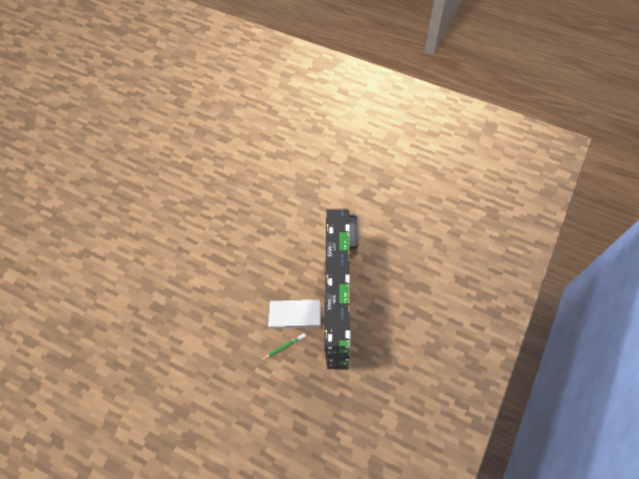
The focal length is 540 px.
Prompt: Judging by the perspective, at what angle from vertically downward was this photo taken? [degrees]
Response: 25

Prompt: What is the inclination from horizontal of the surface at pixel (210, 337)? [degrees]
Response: 0

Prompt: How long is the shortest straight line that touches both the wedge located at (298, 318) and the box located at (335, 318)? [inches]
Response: 0.5

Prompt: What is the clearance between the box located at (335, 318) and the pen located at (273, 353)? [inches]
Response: 1.5

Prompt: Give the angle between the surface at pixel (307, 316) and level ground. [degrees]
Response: 19

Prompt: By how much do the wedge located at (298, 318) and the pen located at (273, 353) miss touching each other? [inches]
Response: 0.4

